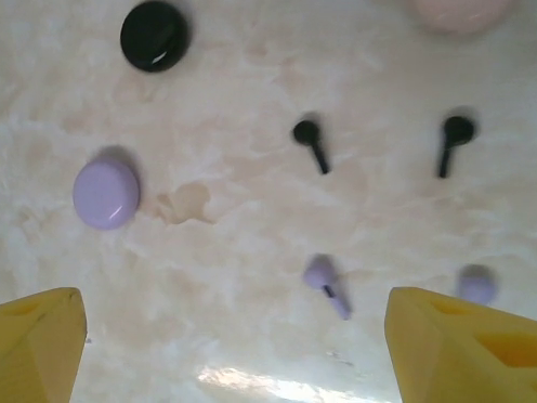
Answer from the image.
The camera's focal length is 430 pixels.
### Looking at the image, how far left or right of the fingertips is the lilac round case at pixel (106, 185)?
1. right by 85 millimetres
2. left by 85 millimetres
2. left by 85 millimetres

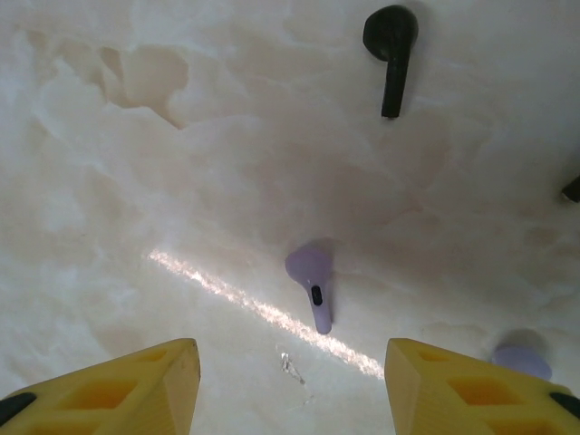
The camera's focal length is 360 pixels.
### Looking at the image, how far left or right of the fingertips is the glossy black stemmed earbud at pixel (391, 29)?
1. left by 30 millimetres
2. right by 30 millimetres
2. right by 30 millimetres

